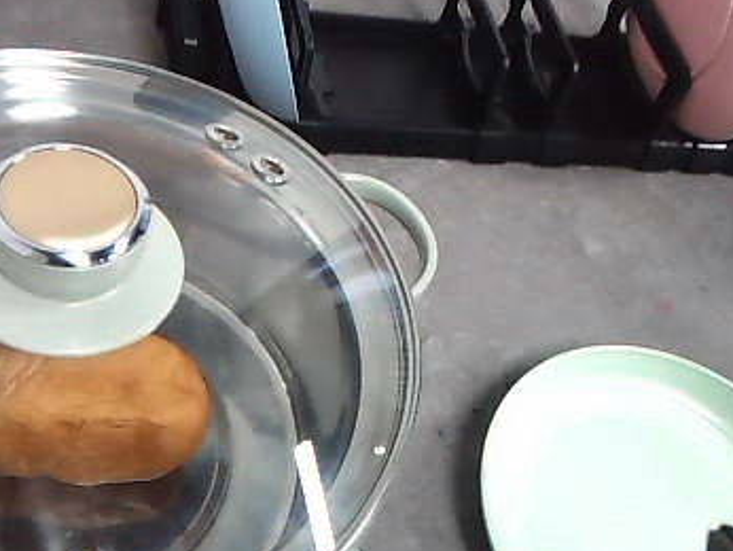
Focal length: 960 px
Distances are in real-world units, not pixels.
How far does the spot at column 617, row 66 sit from the spot at column 34, row 251? Round it.

about 54 cm

From the camera's point of view, is the spot at column 498, row 522 more than 95 cm away? (Y/N)

N

Looking at this photo, what's the depth of the spot at column 592, row 136? Round it.

about 65 cm

Distance from camera: which is greater, the spot at column 498, row 11 or the spot at column 731, row 104?

the spot at column 498, row 11

Calculate the distance from the spot at column 731, row 104 to the spot at column 498, row 11. Round it.

about 21 cm

The spot at column 592, row 136 is how far from the spot at column 498, row 522? Round it.

about 29 cm

Distance of the spot at column 34, row 251 from the lens? Round it.

about 27 cm

How far is the spot at column 560, row 73 from me, looking through this camera? Round it.

about 63 cm

